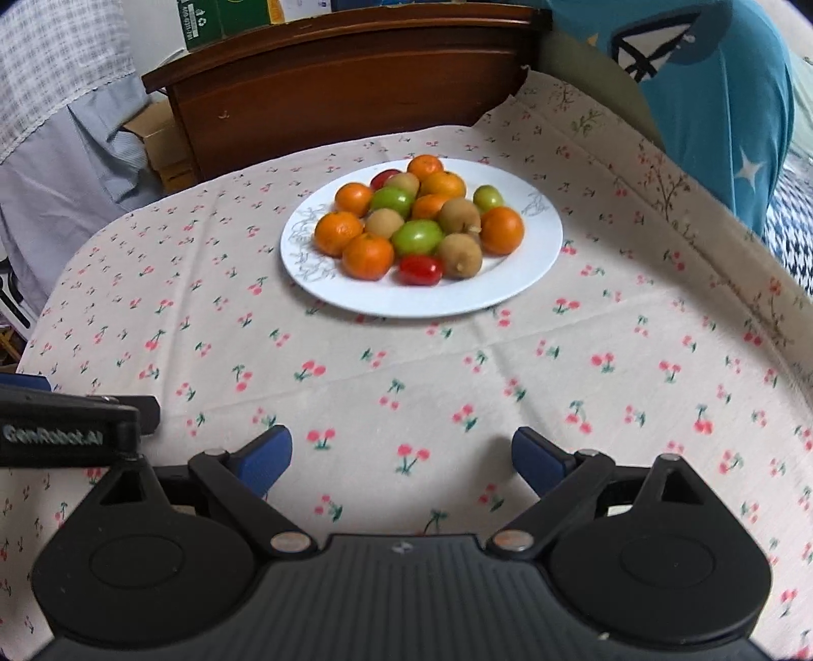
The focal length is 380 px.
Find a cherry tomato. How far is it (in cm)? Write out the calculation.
Position in the image: (416, 269)
Endpoints: (398, 268), (442, 271)
Apparent span = √((442 - 398)² + (271 - 268)²) = 44 px
Actual span ≈ 2.6 cm
Depth = focal length × actual span / apparent span = 380 × 2.6 / 44 = 22.5 cm
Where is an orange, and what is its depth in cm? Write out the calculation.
Position in the image: (368, 256)
Endpoints: (344, 250), (392, 264)
Apparent span = √((392 - 344)² + (264 - 250)²) = 50 px
Actual span ≈ 3.1 cm
Depth = focal length × actual span / apparent span = 380 × 3.1 / 50 = 23.6 cm
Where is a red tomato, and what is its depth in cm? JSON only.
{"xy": [385, 175], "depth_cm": 29.4}
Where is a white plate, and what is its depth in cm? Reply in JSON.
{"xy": [503, 276], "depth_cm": 21.8}
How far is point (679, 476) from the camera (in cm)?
7.0
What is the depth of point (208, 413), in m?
0.19
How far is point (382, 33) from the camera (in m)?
0.31
